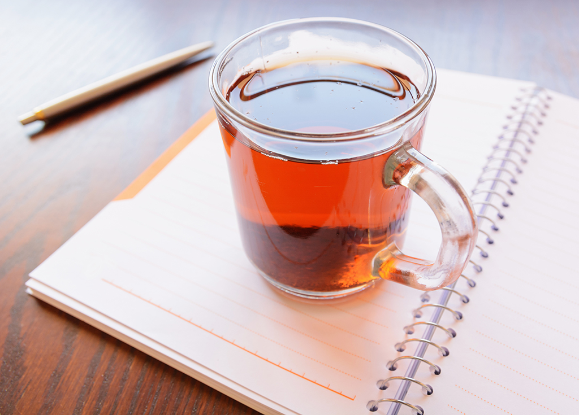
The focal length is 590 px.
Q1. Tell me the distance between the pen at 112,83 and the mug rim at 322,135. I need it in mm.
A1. about 211 millimetres

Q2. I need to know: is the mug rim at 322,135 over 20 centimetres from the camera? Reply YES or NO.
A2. NO

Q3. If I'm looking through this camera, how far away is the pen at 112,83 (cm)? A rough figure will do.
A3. about 34 centimetres

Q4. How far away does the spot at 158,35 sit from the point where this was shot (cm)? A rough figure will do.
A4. about 40 centimetres

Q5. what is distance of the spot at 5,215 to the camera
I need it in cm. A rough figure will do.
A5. about 27 centimetres

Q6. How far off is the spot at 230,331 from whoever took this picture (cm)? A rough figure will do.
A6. about 22 centimetres

